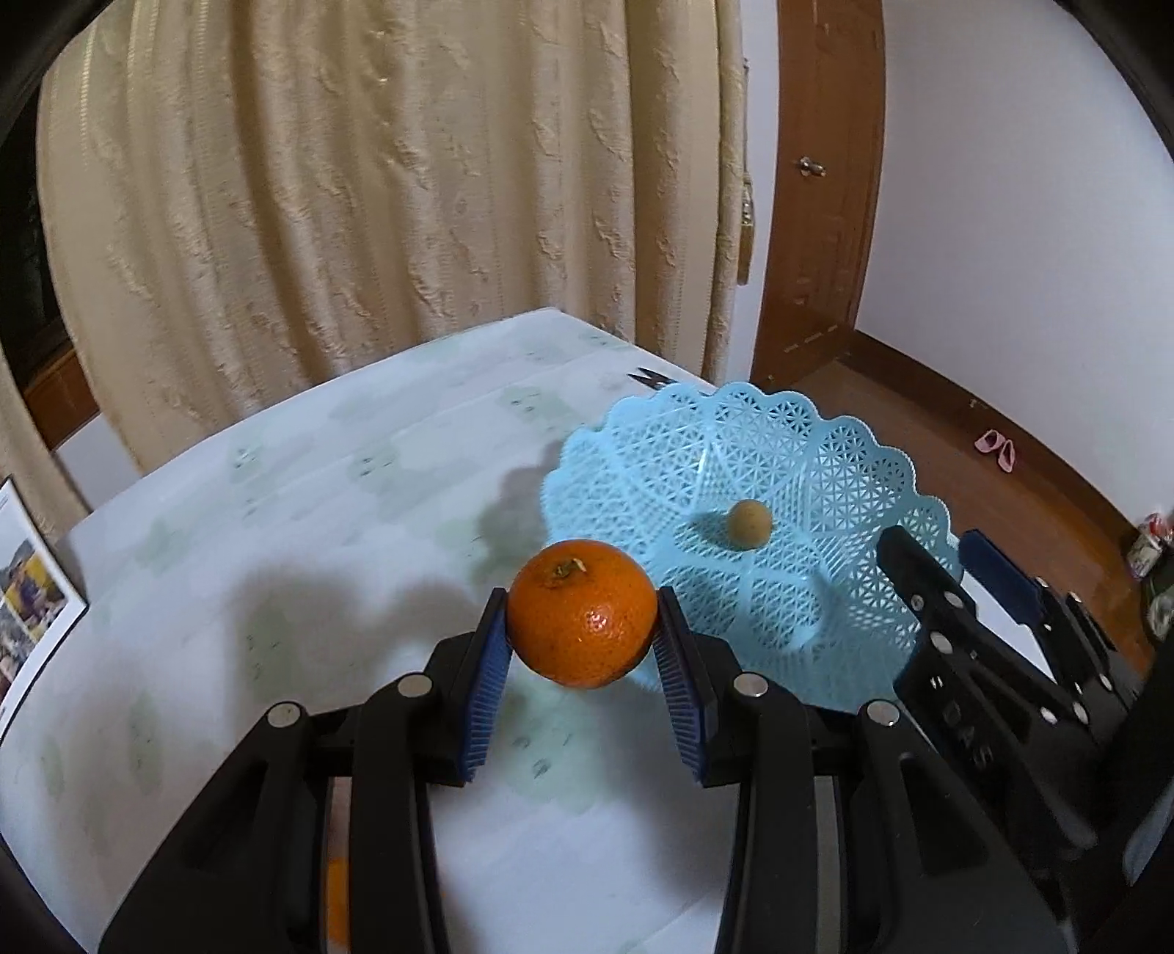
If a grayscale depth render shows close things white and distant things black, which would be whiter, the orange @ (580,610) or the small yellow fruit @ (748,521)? the orange
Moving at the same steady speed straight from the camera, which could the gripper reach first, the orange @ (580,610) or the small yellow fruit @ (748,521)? the orange
